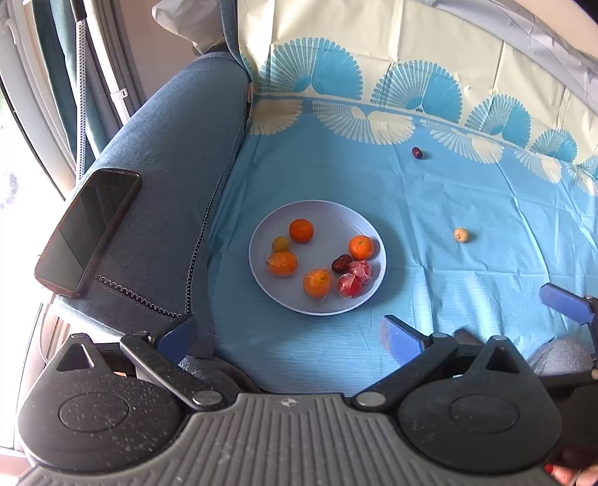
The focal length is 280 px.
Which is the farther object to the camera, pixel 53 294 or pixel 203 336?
pixel 203 336

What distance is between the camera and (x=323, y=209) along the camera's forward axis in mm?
446

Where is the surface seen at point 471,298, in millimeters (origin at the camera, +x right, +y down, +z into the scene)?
(285, 77, 370)

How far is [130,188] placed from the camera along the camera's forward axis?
27.2cm

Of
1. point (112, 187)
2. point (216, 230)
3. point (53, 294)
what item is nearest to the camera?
point (53, 294)

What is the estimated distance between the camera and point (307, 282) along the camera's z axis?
0.360m

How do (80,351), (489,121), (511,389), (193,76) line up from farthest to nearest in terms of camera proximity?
(489,121) > (193,76) > (80,351) > (511,389)

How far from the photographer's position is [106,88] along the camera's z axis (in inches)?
24.52

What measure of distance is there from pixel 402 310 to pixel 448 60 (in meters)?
0.650

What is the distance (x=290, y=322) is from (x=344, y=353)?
82 millimetres

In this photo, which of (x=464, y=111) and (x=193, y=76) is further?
(x=464, y=111)

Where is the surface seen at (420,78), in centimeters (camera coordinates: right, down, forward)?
(33.6, -44.4, 56.7)

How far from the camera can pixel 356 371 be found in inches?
12.68

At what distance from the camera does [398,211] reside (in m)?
0.476

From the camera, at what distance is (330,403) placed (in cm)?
5.9

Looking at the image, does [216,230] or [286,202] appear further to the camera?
[286,202]

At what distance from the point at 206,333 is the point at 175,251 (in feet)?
0.347

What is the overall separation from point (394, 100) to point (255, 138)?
14.96 inches

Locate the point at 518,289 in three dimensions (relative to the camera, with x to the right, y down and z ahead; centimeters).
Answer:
(40.6, 7.2, 37.1)

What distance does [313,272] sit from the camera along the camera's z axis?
360mm

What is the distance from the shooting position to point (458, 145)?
601 millimetres

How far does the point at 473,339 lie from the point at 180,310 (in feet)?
1.317

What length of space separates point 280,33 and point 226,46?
0.169m
